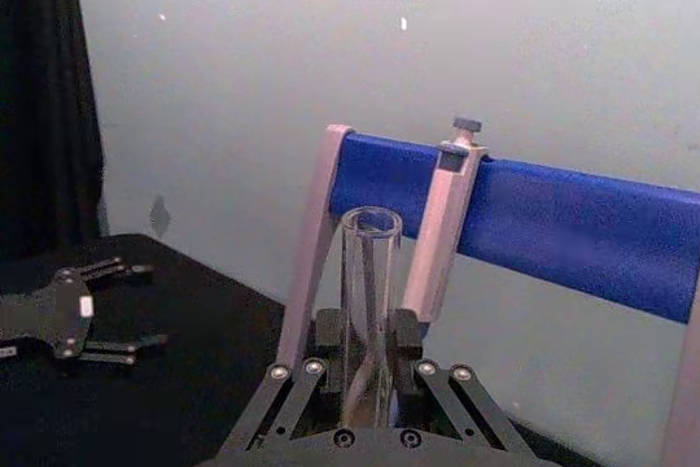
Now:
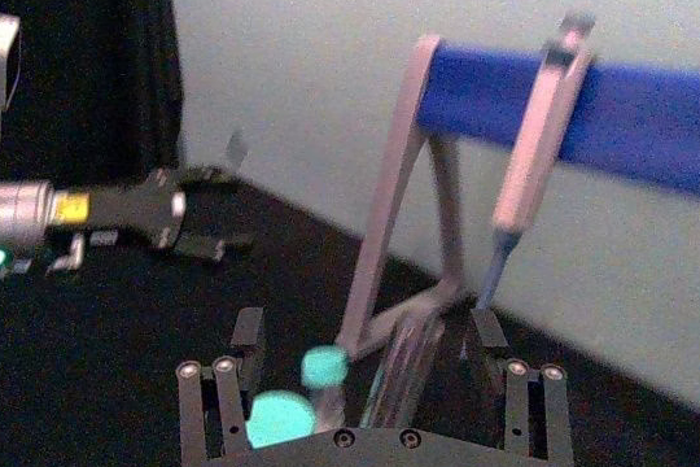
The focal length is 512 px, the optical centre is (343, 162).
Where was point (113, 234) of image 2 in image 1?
[11, 349]
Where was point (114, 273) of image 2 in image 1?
[18, 373]
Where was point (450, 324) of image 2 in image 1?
hidden
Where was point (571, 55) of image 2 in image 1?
[462, 153]
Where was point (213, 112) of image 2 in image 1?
[133, 180]
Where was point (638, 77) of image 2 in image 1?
[524, 174]
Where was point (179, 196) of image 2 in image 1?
[86, 300]
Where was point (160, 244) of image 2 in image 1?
[64, 354]
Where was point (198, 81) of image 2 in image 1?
[117, 149]
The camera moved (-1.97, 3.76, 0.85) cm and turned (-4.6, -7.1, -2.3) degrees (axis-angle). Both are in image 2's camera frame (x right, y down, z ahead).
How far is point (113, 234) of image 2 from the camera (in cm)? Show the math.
Same point in image 1: (11, 349)
Lens distortion: small
With the camera's turn undone = (11, 349) rotated by (4.6, 7.1, 2.3) degrees = (96, 282)
Shift in y = 282 - 234 = 48 px
Pixels from centre = 282 - 162 = 120 px
Depth = (focal length * move down - pixels from centre * move ahead) / shift = (512 * 3.76 - 120 * 0.85) / 48 = (1925.12 - 102) / 48 = 1823.12 / 48 = 38.0 cm
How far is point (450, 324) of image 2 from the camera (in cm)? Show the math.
Same point in image 1: hidden, so can't triangulate
Depth by eye: about 49.8 cm
